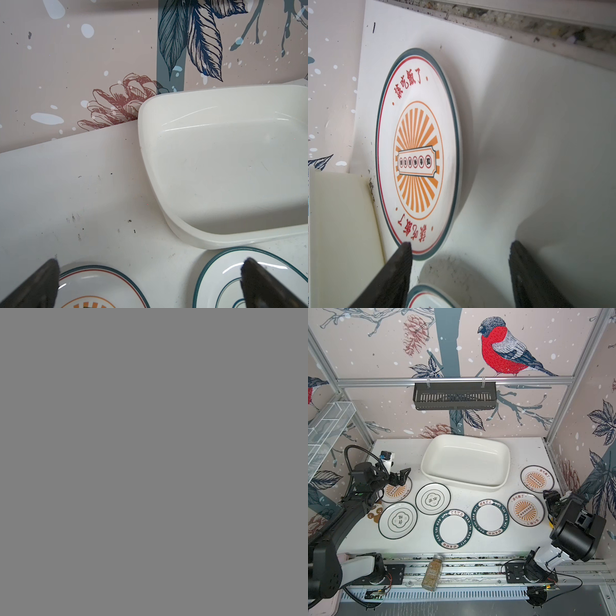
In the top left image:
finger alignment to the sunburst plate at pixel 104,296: Left by 0.057 meters / down by 0.171 meters
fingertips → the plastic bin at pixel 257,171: 0.372 meters
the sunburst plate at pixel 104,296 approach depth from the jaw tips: 0.083 meters
